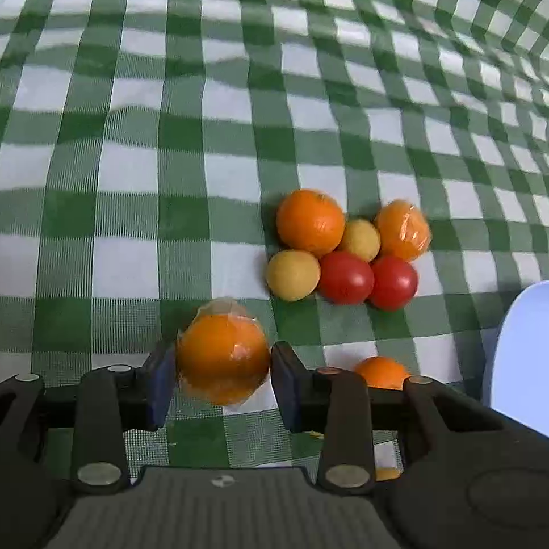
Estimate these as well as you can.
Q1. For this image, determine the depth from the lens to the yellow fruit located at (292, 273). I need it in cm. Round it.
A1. I'd say 22 cm.

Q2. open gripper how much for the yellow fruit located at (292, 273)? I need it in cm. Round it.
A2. My estimate is 3 cm.

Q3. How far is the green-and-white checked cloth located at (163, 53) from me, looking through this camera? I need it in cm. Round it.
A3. Looks like 28 cm.

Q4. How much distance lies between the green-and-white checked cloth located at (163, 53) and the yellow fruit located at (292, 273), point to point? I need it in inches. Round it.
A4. That's roughly 7 in.

